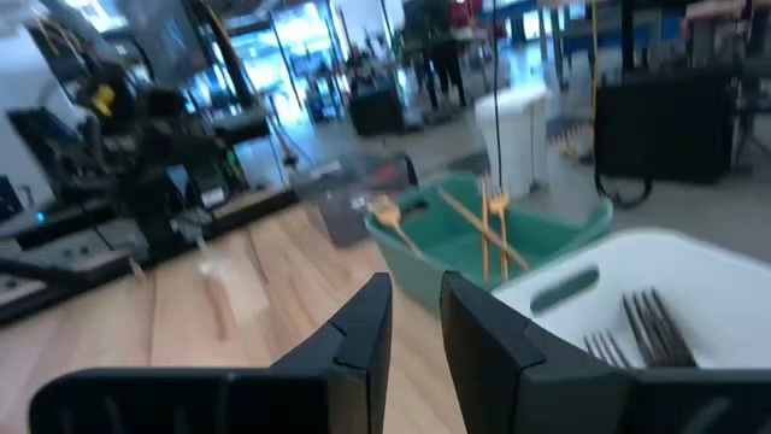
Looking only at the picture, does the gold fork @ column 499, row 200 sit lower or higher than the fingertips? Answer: The gold fork @ column 499, row 200 is higher in the picture.
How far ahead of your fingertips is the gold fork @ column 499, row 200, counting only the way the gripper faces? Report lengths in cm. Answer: 30.3 cm ahead.
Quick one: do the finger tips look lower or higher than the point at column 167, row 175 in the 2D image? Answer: The finger tips are lower in the 2D image.
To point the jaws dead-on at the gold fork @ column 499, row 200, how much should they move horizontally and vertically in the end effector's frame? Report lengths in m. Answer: The gripper should go 0.114 m to the right and 0.073 m down.
